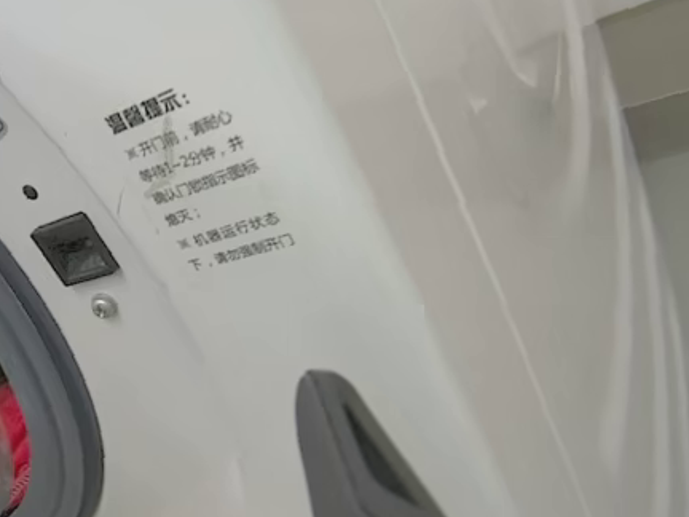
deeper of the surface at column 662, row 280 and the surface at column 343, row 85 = the surface at column 662, row 280
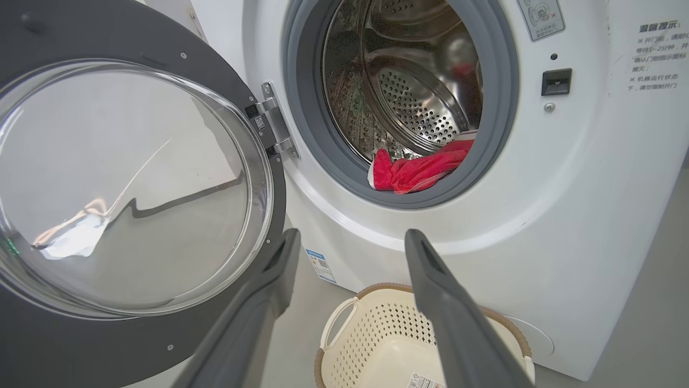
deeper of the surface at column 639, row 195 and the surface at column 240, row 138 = the surface at column 240, row 138
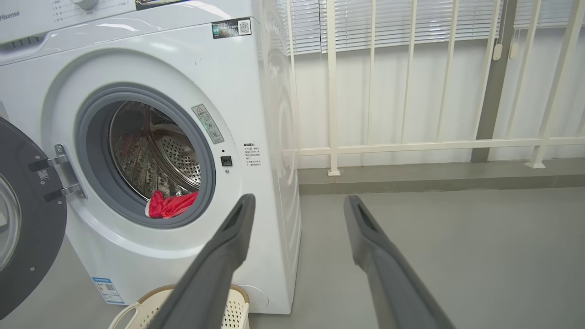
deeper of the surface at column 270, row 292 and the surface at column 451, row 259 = the surface at column 451, row 259
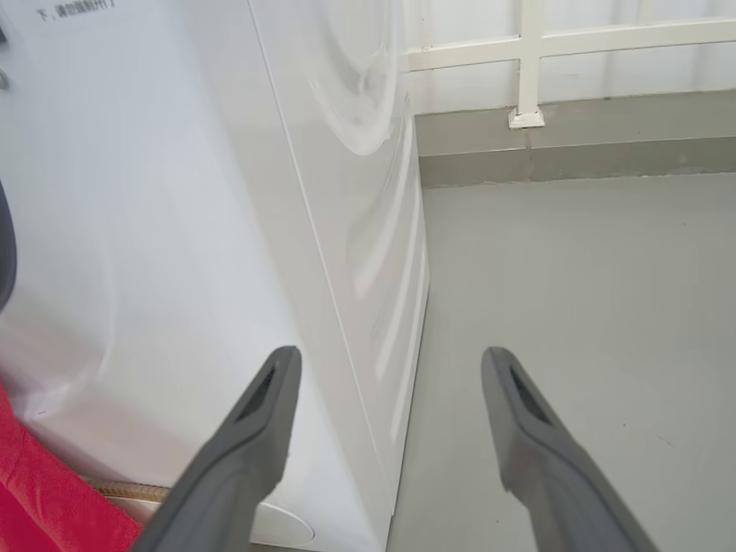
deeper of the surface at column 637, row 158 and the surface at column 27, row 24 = the surface at column 637, row 158
